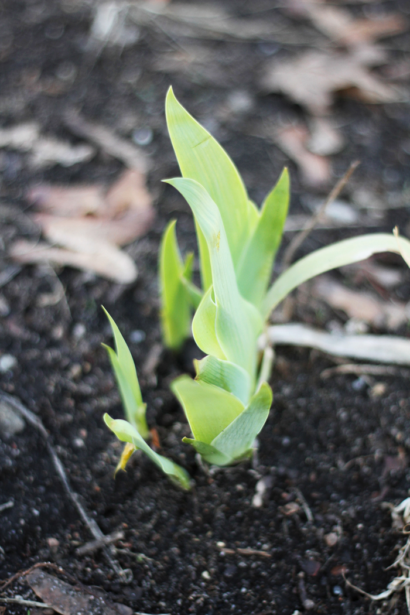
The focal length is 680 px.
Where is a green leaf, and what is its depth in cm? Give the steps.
Pixel: (224, 280)
Edge pixels: (193, 181), (252, 376)
Apparent size = √((252 - 193)² + (376 - 181)²) = 204 px
Actual size ≈ 5.9 cm
Distance from the camera = focal length · actual size / apparent size = 680 · 5.9 / 204 = 19.7 cm
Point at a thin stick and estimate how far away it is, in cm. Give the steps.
Pixel: (317, 217)
Edge pixels: (283, 269), (357, 160)
Apparent size = √((357 - 283)² + (269 - 160)²) = 132 px
Actual size ≈ 4.6 cm
Distance from the camera = focal length · actual size / apparent size = 680 · 4.6 / 132 = 23.7 cm
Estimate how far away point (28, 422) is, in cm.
25.3
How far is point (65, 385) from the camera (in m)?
0.267
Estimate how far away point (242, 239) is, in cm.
22.5
